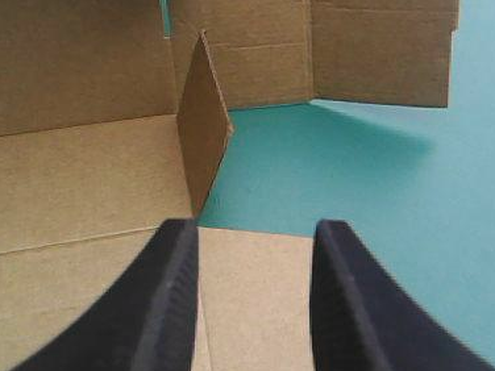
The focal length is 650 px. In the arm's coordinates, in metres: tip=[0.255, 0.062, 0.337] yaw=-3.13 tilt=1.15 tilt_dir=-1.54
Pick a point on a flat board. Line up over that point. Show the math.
Flat board: pixel (0, 205)
Spot straight below the gripper: below the picture
Gap right in the picture ≈ -0.171 m
Gap up in the picture ≈ 0.183 m
Picture right, in the arm's axes = (cos(yaw), sin(yaw)) = (cos(-3.13), sin(-3.13)) = (-1.000, -0.012)
Picture up, in the arm's axes = (-sin(yaw), cos(yaw)) = (0.012, -1.000)
Move = gap right × picture right + gap up × picture up = -0.171 × (-1.000, -0.012) + 0.183 × (0.012, -1.000) = (0.173, -0.181) m
New position = tip + move = (0.255, 0.062) + (0.173, -0.181) = (0.428, -0.119) m
Length of the move = √(0.173² + (-0.181)²) = 0.250 m
Lined up before moving (within 0.02 m)? 0.250 ≥ 0.02, so no
